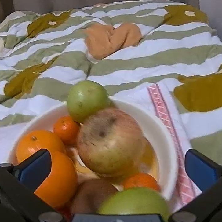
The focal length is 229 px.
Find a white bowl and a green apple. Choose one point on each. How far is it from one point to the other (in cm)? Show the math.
White bowl: at (167, 142), depth ~ 24.4 cm
Green apple: at (87, 97), depth ~ 26.4 cm
Offset in the image plane ~ 10.2 cm
Depth offset = 26.4 - 24.4 = 2.0 cm
Straight-line distance = sqrt(offset in the image plane**2 + depth offset**2) = sqrt(10.2**2 + 2.0**2) = 10.4 cm
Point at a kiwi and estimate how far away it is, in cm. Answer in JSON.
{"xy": [93, 194], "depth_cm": 19.8}
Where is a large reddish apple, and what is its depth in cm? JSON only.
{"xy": [110, 144], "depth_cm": 21.5}
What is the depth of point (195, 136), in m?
0.431
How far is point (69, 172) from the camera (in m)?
0.197
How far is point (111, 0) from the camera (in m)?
1.293
